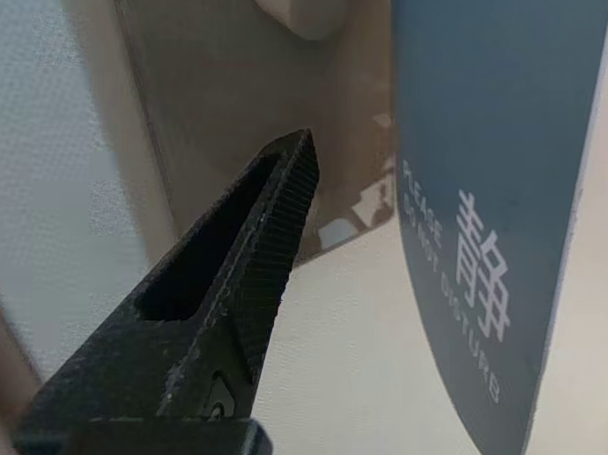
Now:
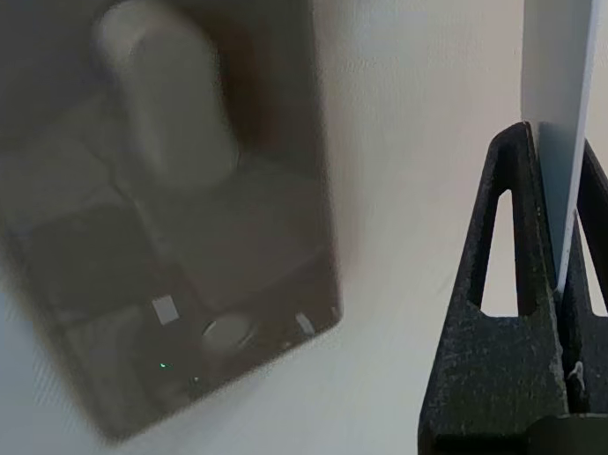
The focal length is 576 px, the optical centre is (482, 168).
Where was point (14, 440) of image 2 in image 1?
[66, 333]
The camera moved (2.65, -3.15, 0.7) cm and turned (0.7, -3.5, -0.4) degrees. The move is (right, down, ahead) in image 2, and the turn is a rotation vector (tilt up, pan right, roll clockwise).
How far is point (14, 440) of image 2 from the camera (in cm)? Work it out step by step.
Match in image 1: (66, 333)
Lens distortion: small
Without the rotation = (66, 333) rotated by (-0.7, 3.5, 0.4) degrees = (115, 331)
Disparity in y = 331 - 440 = -109 px
Pixels from centre = 331 - 168 = 163 px
Depth = (focal length · move down - pixels from centre · move ahead) / disparity = (576 · (-3.15) - 163 · 0.7) / (-109) = (-1814.4 - 114.1) / (-109) = -1928.5 / (-109) = 17.7 cm
